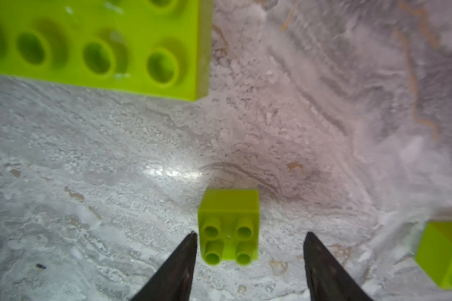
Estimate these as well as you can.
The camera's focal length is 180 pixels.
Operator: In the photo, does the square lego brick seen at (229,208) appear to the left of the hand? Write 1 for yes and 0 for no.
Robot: 1
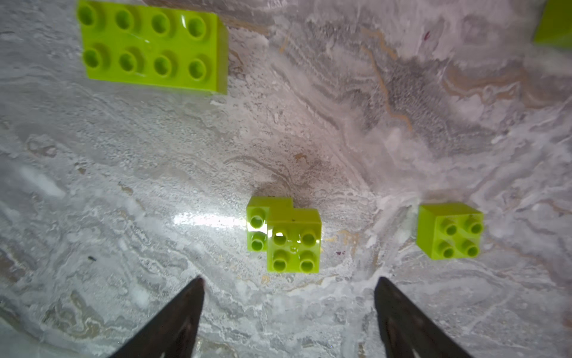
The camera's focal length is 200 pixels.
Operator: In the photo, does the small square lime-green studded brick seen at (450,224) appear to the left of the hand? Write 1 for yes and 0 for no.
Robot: 0
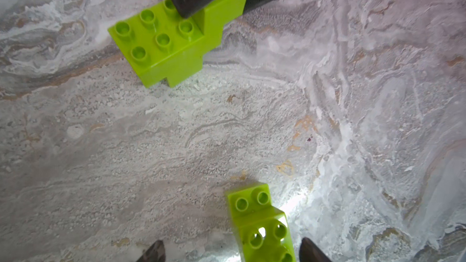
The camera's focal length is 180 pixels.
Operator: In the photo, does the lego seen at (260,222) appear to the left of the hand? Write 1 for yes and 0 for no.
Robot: 0
